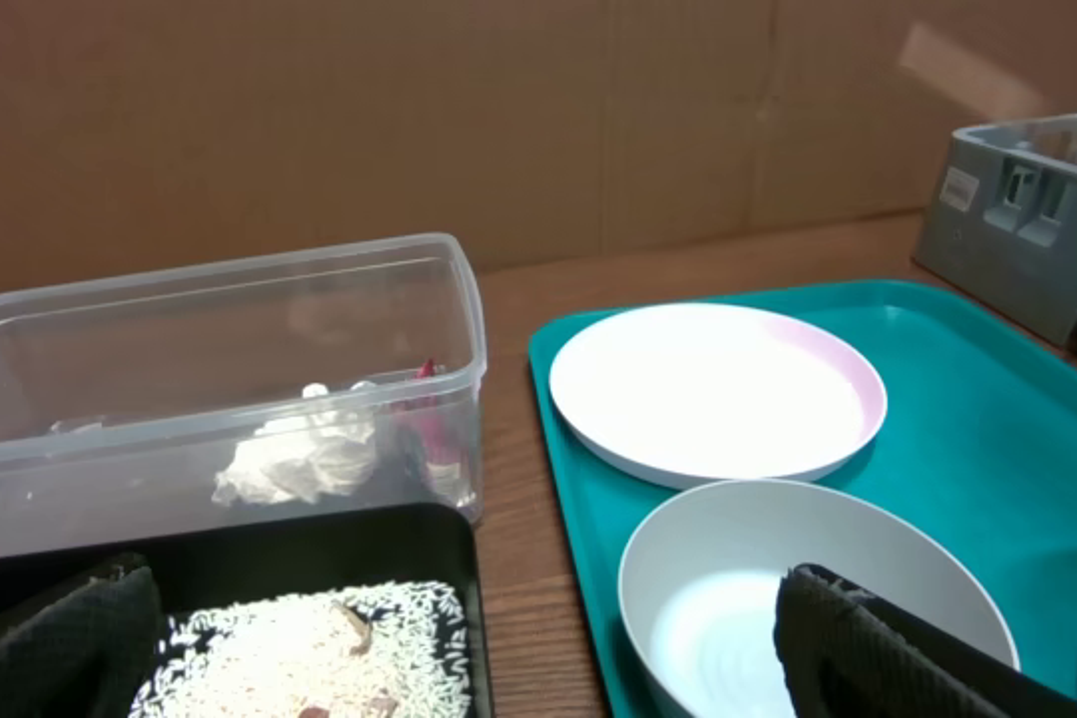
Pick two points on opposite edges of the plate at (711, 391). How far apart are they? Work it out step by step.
Actual size ≈ 18.1 cm
Opposite edges: (554, 404), (883, 383)
Size in the image = sqrt((883 - 554)^2 + (404 - 383)^2) = 330 px
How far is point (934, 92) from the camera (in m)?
0.57
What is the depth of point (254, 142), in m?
0.55
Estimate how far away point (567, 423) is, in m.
0.39
